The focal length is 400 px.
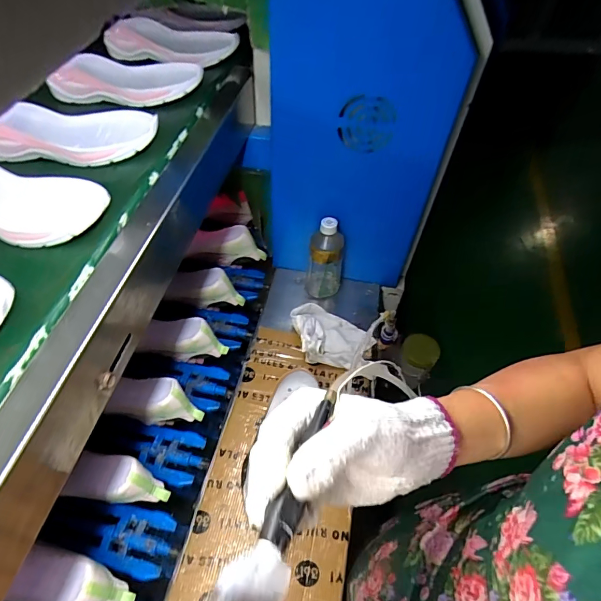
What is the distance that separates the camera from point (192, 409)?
0.684 m

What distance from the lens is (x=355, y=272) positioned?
0.882 metres

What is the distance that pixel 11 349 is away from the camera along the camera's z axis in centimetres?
31.9

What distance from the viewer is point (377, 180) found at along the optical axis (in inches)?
28.78

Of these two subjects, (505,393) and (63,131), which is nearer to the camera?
(505,393)

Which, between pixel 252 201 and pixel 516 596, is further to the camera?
pixel 252 201

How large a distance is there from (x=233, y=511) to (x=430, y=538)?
29.1 centimetres

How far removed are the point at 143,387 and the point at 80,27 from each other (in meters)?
0.560

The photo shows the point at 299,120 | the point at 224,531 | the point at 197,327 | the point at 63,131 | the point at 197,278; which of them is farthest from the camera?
the point at 197,278

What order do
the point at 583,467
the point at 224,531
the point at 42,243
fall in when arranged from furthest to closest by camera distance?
the point at 224,531 > the point at 42,243 > the point at 583,467

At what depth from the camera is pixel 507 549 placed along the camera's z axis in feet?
0.885

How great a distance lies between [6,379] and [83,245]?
160mm

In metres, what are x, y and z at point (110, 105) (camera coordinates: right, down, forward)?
(-0.286, -0.289, 0.603)

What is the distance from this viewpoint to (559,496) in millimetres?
243

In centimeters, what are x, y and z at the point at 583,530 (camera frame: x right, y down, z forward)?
(14.4, 11.9, 21.0)

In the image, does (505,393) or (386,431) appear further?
(505,393)

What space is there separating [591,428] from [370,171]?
552 millimetres

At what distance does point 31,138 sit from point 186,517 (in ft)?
2.425

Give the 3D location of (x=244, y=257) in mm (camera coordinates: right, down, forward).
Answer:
(-135, -98, 940)

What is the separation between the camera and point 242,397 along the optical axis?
2.328ft

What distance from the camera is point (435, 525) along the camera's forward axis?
448 millimetres

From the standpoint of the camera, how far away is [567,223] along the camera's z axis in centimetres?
164.6

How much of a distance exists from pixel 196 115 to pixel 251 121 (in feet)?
0.505
